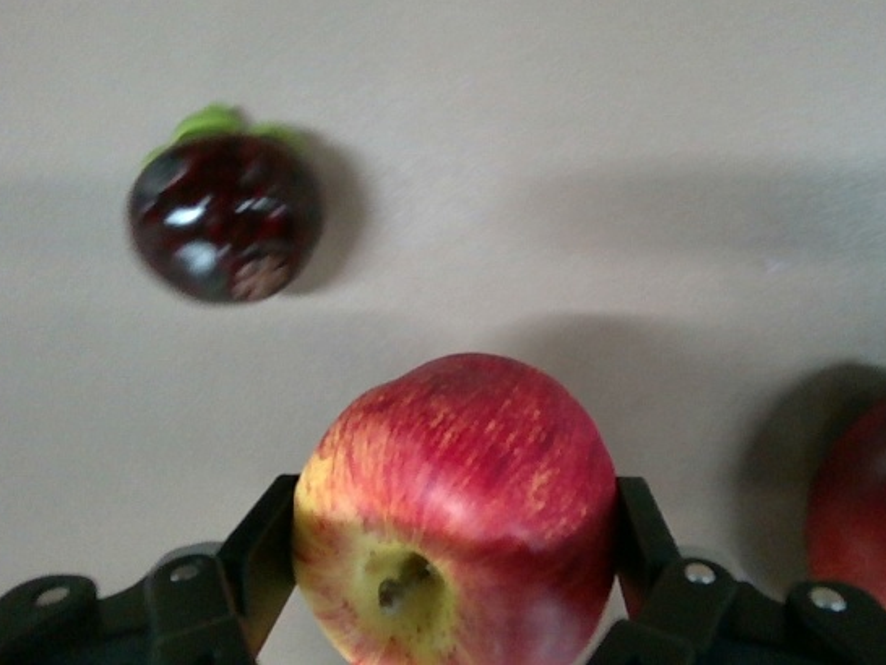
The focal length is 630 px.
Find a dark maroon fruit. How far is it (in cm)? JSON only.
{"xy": [226, 203], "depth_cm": 19.0}
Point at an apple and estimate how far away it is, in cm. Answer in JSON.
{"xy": [456, 495], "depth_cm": 11.3}
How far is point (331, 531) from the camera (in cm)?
12.2
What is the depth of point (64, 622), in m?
0.10
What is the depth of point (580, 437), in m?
0.13
